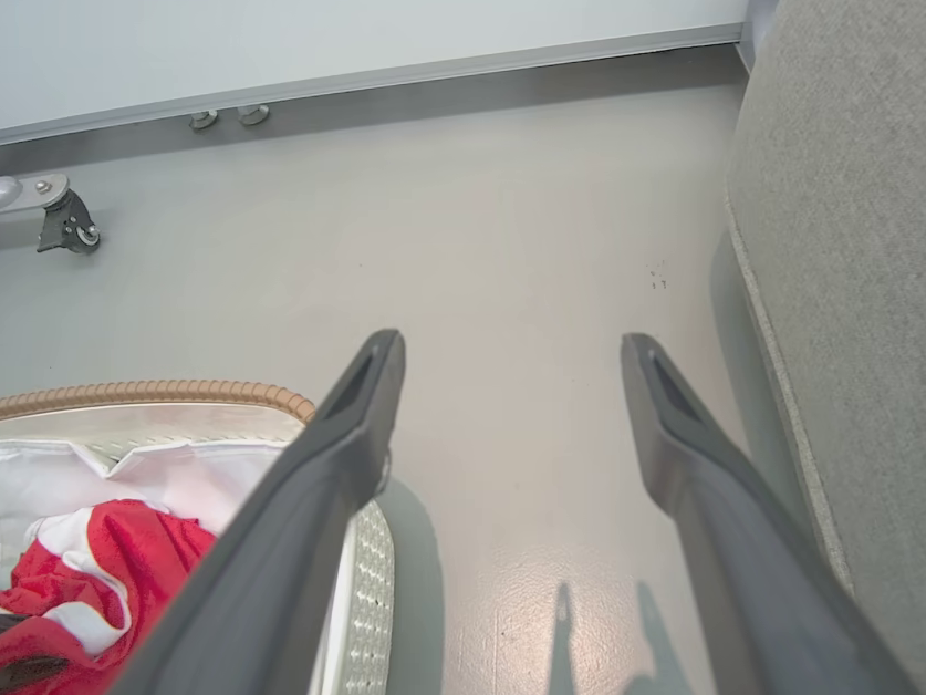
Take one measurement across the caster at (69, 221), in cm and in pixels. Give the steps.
Physical size ~ 6.3 cm
Opposite edges: (68, 248), (71, 190)
Size in pixels = sqrt((71 - 68)**2 + (248 - 190)**2) = 58 px
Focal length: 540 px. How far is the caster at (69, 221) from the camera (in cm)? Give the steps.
Depth = focal length * physical size / size in pixels = 540 * 6.3 / 58 = 58.7 cm
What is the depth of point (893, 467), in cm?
18.3
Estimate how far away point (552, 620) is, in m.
0.335
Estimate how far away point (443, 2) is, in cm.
51.0
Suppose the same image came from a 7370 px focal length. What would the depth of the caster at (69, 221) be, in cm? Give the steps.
Depth = focal length * physical size / size in pixels = 7370 * 6.3 / 58 = 800.5 cm
